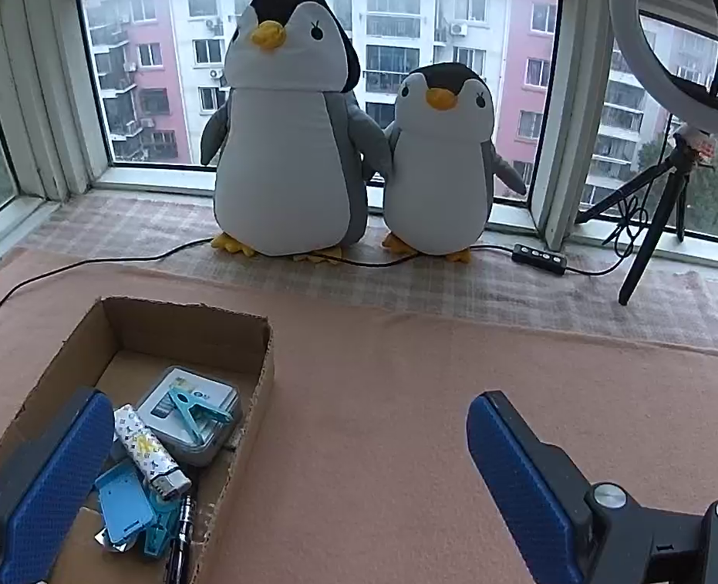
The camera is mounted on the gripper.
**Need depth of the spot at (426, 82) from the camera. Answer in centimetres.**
The depth is 43.3 cm.

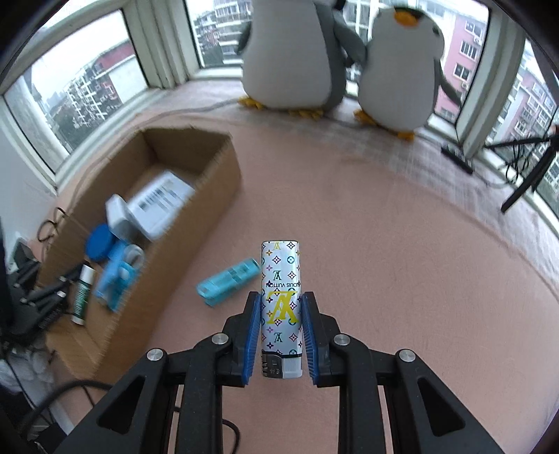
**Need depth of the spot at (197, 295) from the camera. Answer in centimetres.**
The depth is 18.1 cm.

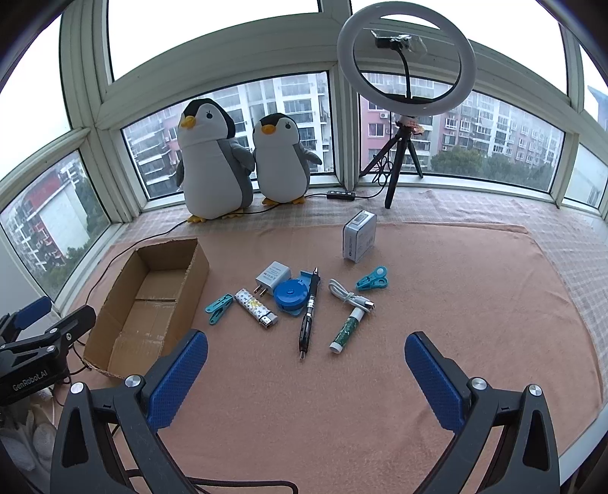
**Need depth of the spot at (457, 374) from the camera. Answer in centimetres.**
The depth is 6.7 cm.

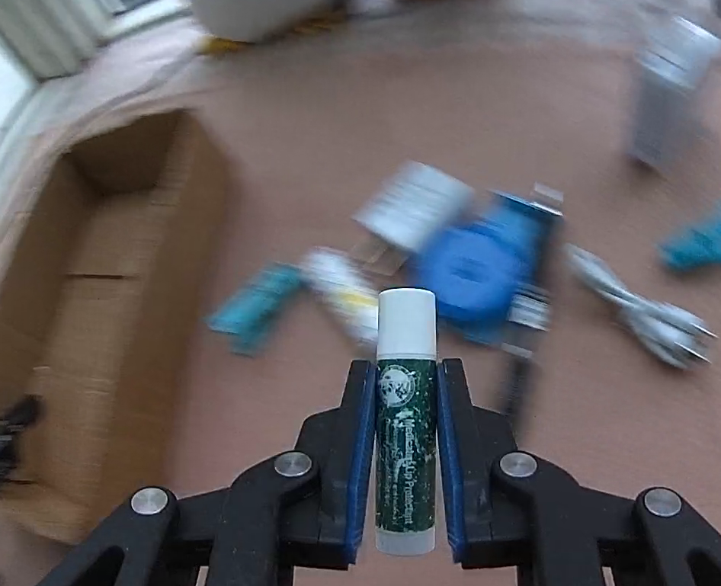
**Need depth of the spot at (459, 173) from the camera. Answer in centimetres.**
The depth is 26.0 cm.

